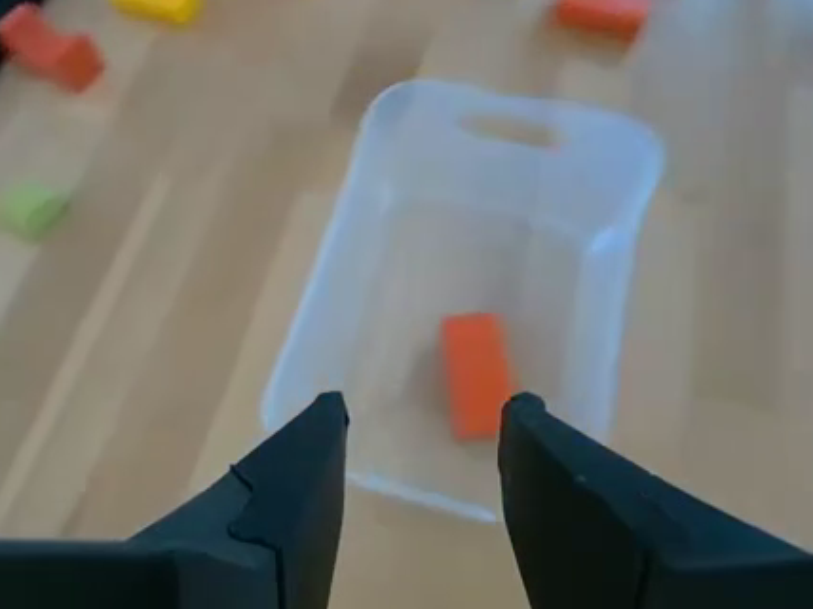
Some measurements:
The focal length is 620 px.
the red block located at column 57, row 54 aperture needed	0.034 m.
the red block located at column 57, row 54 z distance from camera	0.407 m.
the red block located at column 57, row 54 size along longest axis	0.072 m.
